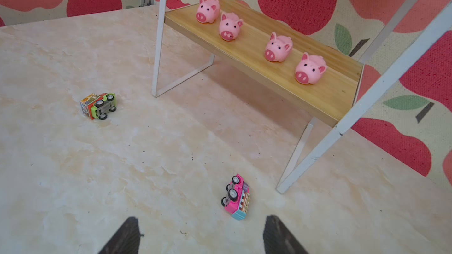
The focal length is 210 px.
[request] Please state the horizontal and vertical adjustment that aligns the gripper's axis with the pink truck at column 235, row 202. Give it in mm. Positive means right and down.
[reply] (47, 150)
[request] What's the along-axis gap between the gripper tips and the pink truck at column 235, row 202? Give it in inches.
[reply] 6
